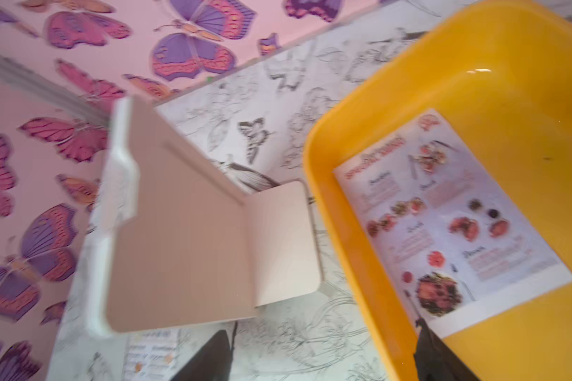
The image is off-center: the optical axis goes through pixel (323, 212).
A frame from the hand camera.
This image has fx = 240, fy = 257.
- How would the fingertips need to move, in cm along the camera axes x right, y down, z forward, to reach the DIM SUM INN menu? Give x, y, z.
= (14.1, -1.1, 14.8)
